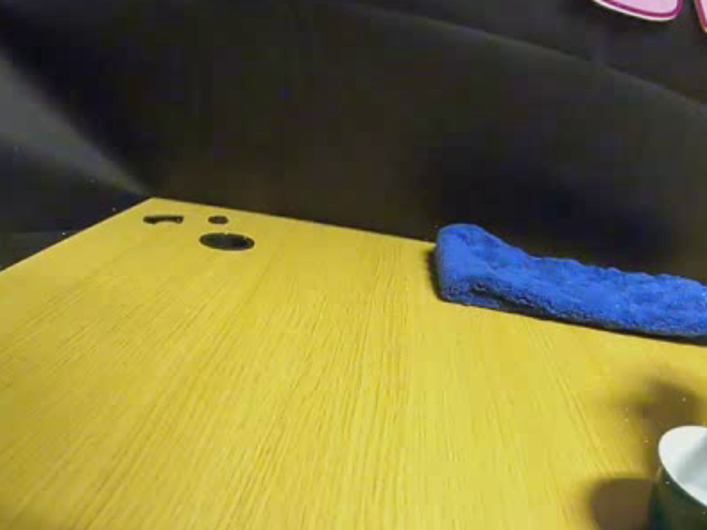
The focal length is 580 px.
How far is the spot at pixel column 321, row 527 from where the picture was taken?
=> Approximately 20.2 cm.
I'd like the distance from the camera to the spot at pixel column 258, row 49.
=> Approximately 55.1 cm.
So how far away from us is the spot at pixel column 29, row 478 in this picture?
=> Approximately 18.9 cm.
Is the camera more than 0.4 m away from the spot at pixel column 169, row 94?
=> Yes.
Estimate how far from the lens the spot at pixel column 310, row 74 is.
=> Approximately 56.2 cm.
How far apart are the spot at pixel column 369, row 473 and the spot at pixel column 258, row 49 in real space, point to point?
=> Approximately 48.5 cm.
